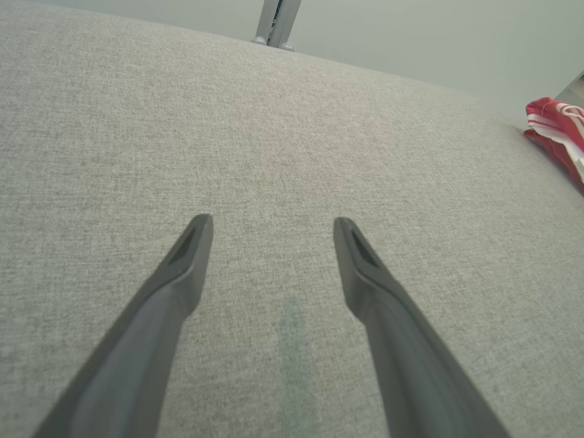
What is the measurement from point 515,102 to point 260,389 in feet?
4.191

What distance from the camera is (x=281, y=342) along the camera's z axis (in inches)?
4.79

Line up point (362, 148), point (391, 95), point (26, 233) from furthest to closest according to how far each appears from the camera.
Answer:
point (391, 95) → point (362, 148) → point (26, 233)

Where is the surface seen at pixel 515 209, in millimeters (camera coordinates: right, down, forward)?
(180, -8, 257)

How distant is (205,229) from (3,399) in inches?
3.08

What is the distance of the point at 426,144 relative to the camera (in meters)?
0.270

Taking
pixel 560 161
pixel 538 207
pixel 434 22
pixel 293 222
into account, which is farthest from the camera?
pixel 434 22

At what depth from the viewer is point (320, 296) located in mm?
140

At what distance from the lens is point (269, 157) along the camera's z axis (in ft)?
0.596

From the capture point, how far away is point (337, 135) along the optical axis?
0.224 metres

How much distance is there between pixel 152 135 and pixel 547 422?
249 mm

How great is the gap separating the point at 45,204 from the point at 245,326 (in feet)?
0.317

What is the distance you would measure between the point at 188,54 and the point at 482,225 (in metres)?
0.257

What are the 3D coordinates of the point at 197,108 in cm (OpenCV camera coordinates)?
(-6.0, -7.1, 18.6)

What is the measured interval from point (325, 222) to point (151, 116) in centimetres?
11.7

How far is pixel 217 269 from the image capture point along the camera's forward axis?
128 mm

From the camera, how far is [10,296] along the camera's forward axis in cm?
9.3

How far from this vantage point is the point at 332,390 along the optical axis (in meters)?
0.119

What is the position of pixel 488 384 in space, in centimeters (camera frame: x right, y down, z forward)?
(9.2, 7.8, 15.0)

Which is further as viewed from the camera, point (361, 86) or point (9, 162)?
point (361, 86)

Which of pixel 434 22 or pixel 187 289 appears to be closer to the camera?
pixel 187 289

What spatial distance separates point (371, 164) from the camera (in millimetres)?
217

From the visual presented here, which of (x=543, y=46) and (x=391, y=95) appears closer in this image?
(x=391, y=95)
